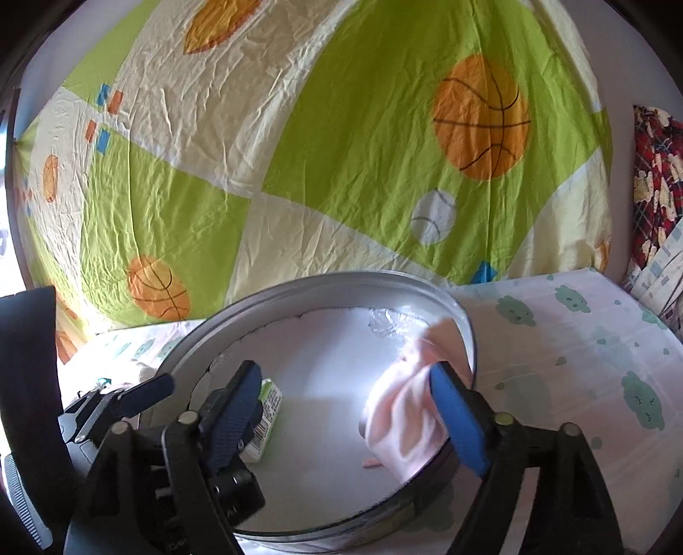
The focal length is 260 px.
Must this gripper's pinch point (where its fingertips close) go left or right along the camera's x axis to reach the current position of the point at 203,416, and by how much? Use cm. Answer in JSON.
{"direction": "left", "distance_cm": 4.8}

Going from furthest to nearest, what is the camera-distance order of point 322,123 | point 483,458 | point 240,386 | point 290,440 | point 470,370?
point 322,123, point 290,440, point 470,370, point 240,386, point 483,458

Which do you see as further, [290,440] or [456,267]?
[456,267]

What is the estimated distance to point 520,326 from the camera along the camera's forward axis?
0.234 metres

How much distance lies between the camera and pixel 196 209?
30.5cm

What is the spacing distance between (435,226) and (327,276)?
5.86 inches

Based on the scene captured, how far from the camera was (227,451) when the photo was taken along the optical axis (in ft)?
0.238

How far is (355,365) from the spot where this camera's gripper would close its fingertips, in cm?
12.3

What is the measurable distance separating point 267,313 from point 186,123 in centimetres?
28.0

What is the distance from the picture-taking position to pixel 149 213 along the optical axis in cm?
30.2

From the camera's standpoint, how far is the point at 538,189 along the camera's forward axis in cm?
25.5

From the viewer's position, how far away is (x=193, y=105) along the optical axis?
0.230 meters

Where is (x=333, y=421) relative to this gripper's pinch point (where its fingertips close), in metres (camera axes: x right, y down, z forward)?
(-0.010, 0.065, 0.062)

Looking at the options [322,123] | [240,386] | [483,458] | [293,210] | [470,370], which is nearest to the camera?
[483,458]

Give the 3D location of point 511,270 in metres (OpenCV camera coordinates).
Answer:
(0.236, -0.033, 0.316)

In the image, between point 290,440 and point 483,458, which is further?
point 290,440

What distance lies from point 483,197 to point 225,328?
351 mm

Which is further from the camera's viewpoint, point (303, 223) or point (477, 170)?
point (303, 223)

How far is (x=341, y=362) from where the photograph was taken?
0.837 ft

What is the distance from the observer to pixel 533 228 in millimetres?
282

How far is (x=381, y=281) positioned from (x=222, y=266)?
24.1 cm

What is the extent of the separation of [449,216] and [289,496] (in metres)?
0.330

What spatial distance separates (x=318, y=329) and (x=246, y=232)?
166mm

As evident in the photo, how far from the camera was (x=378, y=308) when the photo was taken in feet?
0.999

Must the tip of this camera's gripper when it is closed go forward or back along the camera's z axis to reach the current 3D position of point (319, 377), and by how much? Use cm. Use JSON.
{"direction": "forward", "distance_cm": 11.3}

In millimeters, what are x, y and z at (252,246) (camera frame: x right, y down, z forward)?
(-129, -66, 350)

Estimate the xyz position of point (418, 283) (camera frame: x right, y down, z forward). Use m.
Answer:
(0.070, -0.010, 0.242)
